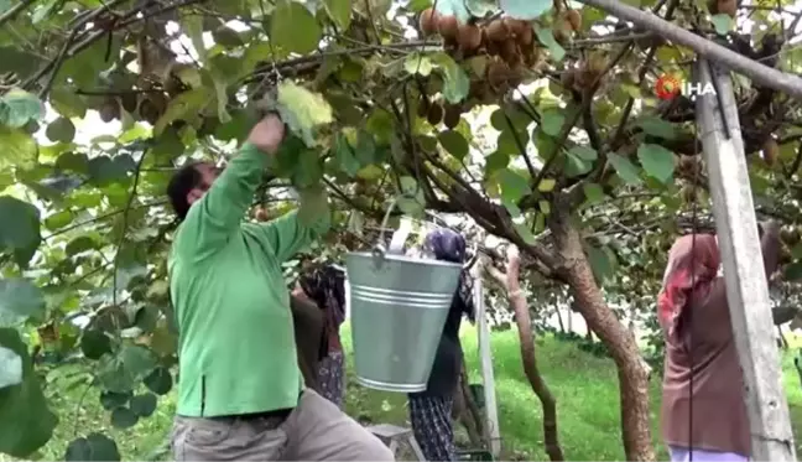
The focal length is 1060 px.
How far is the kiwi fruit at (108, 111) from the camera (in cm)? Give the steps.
Edges: (109, 97), (109, 122)
Physical size ≈ 4.2 cm
Size in the image = 122 - 97 = 25 px
Distance from the camera = focal length * physical size / size in the image = 1060 * 4.2 / 25 = 178.1 cm
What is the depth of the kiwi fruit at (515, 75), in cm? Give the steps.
Edges: (516, 64), (516, 87)
Physical size ≈ 3.5 cm
Size in the image = 87 - 64 = 23 px
Distance from the camera = focal length * physical size / size in the image = 1060 * 3.5 / 23 = 161.3 cm
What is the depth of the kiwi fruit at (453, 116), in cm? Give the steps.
Edges: (452, 104), (452, 128)
Physical size ≈ 4.3 cm
Size in the image = 128 - 104 = 24 px
Distance from the camera = focal length * physical size / size in the image = 1060 * 4.3 / 24 = 189.9 cm
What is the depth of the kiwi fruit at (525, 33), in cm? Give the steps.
Edges: (524, 20), (524, 46)
Physical size ≈ 3.7 cm
Size in the image = 46 - 20 = 26 px
Distance from the camera = focal length * physical size / size in the image = 1060 * 3.7 / 26 = 150.8 cm
